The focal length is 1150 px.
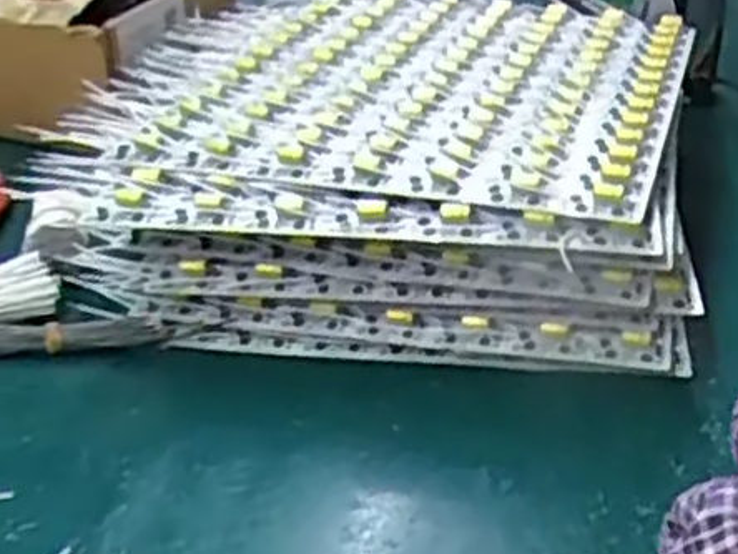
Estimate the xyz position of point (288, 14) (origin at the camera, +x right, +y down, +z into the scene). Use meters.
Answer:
(-0.049, -0.161, 0.720)

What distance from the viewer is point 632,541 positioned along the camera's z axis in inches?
15.60

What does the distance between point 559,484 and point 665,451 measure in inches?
1.81

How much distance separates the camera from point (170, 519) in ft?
1.372

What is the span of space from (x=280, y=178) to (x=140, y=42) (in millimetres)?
231

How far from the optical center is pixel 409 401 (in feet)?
1.584

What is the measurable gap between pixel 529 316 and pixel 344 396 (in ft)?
0.284

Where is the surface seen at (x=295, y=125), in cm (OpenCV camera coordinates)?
(-3.4, -7.0, 54.4)

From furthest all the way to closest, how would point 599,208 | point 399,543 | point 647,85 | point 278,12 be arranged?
1. point 278,12
2. point 647,85
3. point 599,208
4. point 399,543

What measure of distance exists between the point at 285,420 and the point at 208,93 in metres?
0.197

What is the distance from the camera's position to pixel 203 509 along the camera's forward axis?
42.4 centimetres

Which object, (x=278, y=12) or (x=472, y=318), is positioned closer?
(x=472, y=318)

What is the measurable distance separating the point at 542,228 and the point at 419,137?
87mm

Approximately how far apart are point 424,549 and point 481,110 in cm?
23.3

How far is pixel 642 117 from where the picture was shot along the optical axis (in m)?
0.548

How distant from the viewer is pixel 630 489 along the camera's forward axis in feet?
1.382

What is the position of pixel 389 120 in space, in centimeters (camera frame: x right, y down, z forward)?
(1.0, -7.3, 54.0)

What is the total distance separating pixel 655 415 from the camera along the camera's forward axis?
0.464 m

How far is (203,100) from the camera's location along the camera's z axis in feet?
1.903

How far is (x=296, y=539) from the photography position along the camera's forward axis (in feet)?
1.324

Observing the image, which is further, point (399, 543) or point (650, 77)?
point (650, 77)

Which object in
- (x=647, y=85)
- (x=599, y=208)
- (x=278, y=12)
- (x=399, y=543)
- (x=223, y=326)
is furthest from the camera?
(x=278, y=12)

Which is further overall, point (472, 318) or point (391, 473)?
point (472, 318)
